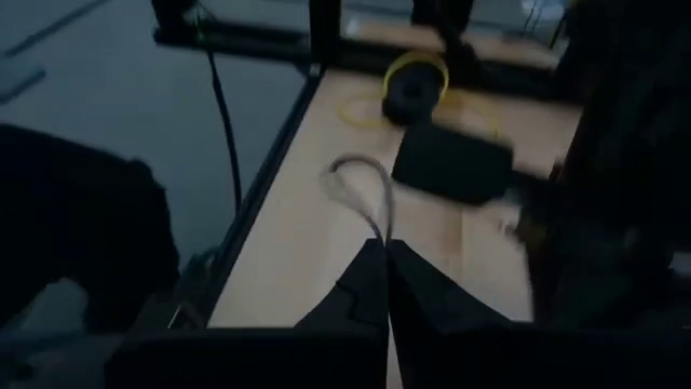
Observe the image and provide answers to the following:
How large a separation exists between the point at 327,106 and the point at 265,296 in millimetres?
274

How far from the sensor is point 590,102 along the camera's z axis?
0.137 m

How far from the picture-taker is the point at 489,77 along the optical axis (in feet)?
1.627

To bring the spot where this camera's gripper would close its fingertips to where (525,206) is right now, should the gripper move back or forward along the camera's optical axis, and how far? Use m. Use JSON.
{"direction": "forward", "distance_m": 0.030}

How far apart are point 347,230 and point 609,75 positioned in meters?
0.252

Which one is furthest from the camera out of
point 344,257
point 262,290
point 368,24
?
point 368,24

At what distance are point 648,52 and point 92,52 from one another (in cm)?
231.0

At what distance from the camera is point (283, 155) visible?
411 millimetres

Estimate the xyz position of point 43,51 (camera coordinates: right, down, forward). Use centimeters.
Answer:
(-156.7, -74.3, 178.1)

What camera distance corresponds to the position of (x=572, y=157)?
0.137m

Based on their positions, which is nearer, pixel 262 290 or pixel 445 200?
pixel 445 200

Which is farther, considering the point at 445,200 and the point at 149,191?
the point at 149,191

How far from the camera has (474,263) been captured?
0.329m

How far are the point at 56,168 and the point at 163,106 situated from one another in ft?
4.038

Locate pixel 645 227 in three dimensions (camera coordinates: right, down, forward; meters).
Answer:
(0.099, 0.010, 0.115)

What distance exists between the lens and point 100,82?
5.306 feet

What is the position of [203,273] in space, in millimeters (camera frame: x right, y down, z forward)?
(-121, 65, 291)

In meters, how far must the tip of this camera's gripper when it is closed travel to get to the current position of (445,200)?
0.033

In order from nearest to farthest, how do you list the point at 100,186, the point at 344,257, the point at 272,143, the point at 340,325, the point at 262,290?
the point at 340,325
the point at 262,290
the point at 344,257
the point at 272,143
the point at 100,186

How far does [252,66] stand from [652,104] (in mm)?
526

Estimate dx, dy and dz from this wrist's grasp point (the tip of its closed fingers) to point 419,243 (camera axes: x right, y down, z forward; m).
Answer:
(0.058, 0.028, 0.231)

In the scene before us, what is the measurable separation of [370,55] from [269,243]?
34.6cm

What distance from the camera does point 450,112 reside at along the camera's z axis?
1.558 ft

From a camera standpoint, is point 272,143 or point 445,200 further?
point 272,143

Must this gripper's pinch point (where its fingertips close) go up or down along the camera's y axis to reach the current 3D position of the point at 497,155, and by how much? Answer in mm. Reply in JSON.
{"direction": "up", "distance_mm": 33}

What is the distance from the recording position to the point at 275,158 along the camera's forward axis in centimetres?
40.7

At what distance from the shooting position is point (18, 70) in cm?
51.7
